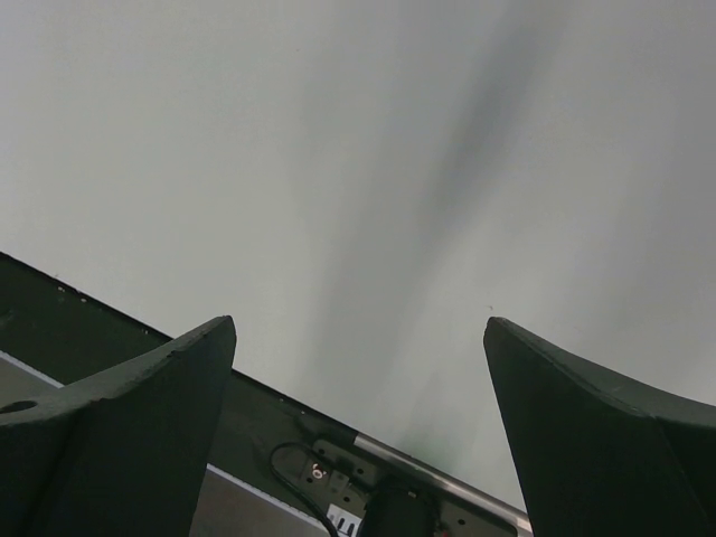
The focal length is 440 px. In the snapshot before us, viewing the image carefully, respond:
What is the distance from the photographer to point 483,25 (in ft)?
0.92

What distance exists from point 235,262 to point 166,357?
0.956ft

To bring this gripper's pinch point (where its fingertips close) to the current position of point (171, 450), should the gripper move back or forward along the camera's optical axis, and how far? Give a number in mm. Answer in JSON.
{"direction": "back", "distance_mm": 49}

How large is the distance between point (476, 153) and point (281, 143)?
0.15 meters

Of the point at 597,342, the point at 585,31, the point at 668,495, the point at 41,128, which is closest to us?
the point at 668,495

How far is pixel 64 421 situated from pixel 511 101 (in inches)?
11.74

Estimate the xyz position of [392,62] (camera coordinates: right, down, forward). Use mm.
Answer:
(19, -143, 302)

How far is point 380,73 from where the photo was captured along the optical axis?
307mm

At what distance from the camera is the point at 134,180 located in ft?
1.27

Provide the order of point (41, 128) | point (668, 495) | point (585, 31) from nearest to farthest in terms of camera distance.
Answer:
point (668, 495)
point (585, 31)
point (41, 128)

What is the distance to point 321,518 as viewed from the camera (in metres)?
0.43

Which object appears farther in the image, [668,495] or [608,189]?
[608,189]

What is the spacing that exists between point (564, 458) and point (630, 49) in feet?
0.89

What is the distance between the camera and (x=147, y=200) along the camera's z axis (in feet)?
1.28

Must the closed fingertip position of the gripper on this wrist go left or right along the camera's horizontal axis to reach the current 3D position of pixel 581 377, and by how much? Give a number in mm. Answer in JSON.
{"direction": "right", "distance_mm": 46}

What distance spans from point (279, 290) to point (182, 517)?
0.915 ft

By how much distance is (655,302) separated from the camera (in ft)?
1.00

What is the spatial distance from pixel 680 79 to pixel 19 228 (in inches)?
22.64

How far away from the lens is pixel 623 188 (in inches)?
11.34

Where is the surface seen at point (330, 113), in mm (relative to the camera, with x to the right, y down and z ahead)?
(-25, -115, 324)

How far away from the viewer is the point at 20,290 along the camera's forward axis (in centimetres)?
46.2

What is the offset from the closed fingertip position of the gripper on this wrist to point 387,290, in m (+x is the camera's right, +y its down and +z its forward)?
(0.020, 0.001, 0.205)

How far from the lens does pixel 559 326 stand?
32.7 cm

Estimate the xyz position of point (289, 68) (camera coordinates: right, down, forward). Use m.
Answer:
(-0.056, -0.147, 0.322)

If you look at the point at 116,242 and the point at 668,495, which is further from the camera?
the point at 116,242

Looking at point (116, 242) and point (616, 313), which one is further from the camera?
point (116, 242)

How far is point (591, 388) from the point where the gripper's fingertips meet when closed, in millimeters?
80
